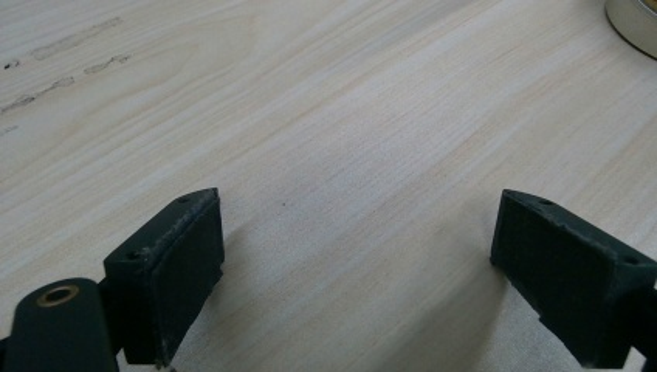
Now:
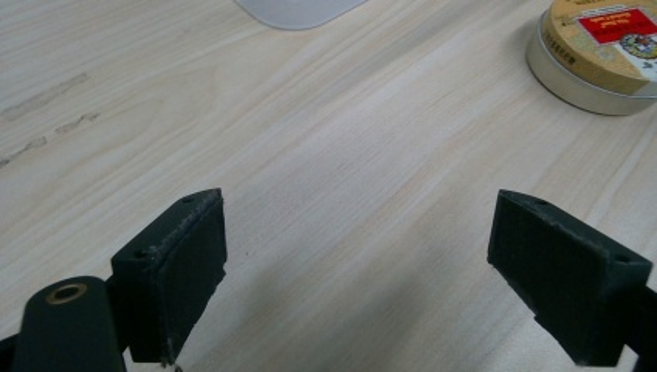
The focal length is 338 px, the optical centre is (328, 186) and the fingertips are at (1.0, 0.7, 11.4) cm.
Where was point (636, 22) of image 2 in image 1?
out of view
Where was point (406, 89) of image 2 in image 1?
[467, 41]
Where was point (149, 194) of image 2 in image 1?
[178, 137]
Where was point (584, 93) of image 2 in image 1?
out of view
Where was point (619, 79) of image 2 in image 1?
out of view
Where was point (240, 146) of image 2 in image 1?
[278, 93]
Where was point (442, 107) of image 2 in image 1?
[508, 61]
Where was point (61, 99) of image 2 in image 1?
[92, 41]
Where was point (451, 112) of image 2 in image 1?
[519, 67]
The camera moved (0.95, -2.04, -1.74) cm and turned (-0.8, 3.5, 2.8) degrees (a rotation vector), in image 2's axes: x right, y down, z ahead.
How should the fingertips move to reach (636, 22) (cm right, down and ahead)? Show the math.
In image 1: out of view, so can't triangulate
Depth by eye ≈ 16.2 cm
Right of the camera = (x - centre x) · depth / focal length = (636 - 328) · 16.2 / 338 = 14.8 cm
Down from the camera = (y - centre y) · depth / focal length = (22 - 186) · 16.2 / 338 = -7.9 cm
Offset = (right, down, depth) - fingertips = (14.8, -7.9, 16.2) - (1.0, 0.7, 11.4) = (13.8, -8.6, 4.8) cm
Between the fingers? no
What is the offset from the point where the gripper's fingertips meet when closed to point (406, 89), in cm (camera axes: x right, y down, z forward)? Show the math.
In image 1: (467, 41)
Lens distortion: small
With the camera's turn undone = (467, 41) rotated by (0.8, -3.5, -2.8) degrees = (437, 33)
Disparity in y = 33 - 89 = -56 px
Pixels from centre = 33 - 186 = -153 px
Depth = (focal length · move down - pixels from centre · move ahead) / disparity = (338 · (-2.04) - (-153) · (-1.74)) / (-56) = (-689.52 - 266.22) / (-56) = -955.74 / (-56) = 17.1 cm
Right of the camera = (x - centre x) · depth / focal length = (406 - 328) · 17.1 / 338 = 3.9 cm
Down from the camera = (y - centre y) · depth / focal length = (89 - 186) · 17.1 / 338 = -4.9 cm
Offset = (right, down, depth) - fingertips = (3.9, -4.9, 17.1) - (1.0, 0.7, 11.4) = (2.9, -5.6, 5.7) cm
Between the fingers? no
